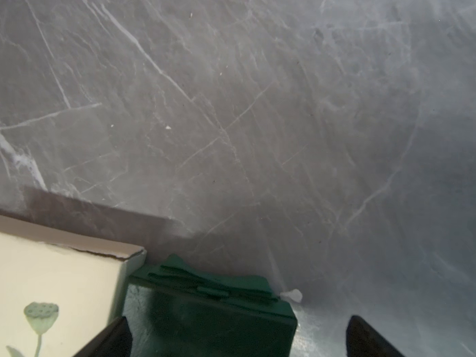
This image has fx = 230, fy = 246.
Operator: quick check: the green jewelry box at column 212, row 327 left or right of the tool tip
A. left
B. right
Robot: A.
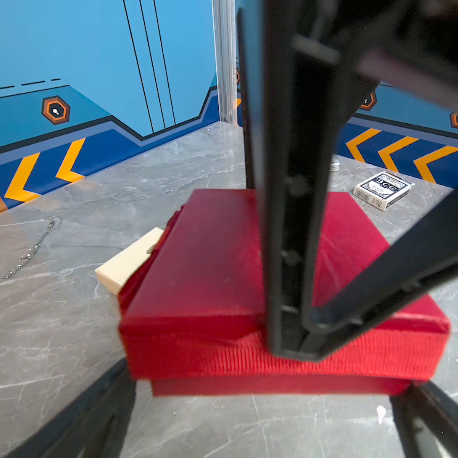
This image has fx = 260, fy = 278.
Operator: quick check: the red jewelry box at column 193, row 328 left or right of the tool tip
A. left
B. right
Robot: A.
